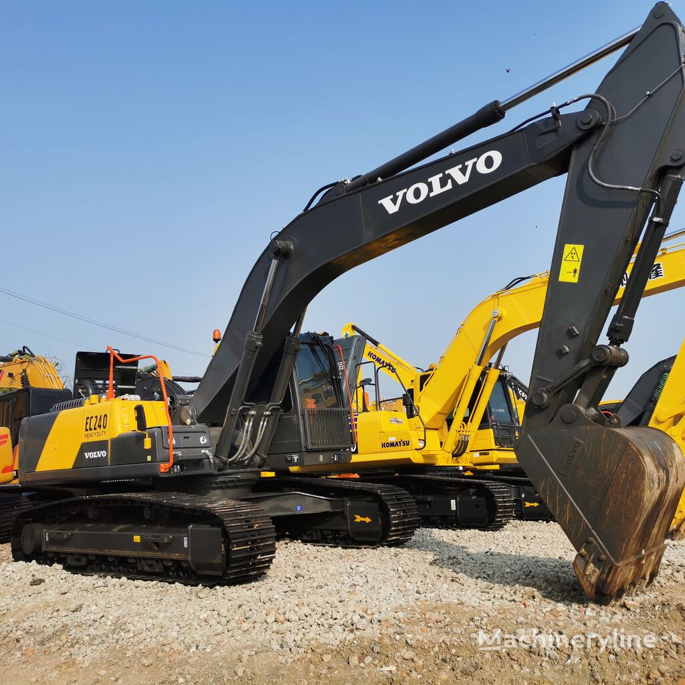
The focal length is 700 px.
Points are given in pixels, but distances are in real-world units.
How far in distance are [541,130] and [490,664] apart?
3.84m

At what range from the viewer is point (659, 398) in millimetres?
10000

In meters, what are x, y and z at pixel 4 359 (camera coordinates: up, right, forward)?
(-0.33, -6.61, 13.78)

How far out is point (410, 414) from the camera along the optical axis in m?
11.1

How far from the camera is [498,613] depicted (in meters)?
4.66

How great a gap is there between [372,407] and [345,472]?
6.12 feet

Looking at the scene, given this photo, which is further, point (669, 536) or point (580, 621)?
point (669, 536)

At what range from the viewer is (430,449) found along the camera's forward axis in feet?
36.1

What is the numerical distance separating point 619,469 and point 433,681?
1.79 meters

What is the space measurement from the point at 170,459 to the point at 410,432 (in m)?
4.74

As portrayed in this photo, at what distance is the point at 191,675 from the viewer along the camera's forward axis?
4133 mm

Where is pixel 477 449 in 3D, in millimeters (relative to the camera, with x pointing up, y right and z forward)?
(-1817, 2307, 12000)

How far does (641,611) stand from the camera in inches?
177

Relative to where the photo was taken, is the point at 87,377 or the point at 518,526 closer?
the point at 87,377

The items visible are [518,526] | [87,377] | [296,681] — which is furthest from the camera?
[518,526]

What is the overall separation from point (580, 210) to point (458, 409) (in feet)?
22.6

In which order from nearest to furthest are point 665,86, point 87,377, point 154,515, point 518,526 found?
point 665,86
point 154,515
point 87,377
point 518,526

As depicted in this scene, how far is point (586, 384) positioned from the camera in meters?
4.97

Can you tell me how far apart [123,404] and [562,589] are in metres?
4.64

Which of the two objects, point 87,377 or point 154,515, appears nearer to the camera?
point 154,515

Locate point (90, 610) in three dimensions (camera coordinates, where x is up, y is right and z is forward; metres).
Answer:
(-2.14, -2.01, 5.62)

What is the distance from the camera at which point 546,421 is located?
5066 mm

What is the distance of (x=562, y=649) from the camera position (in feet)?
13.0
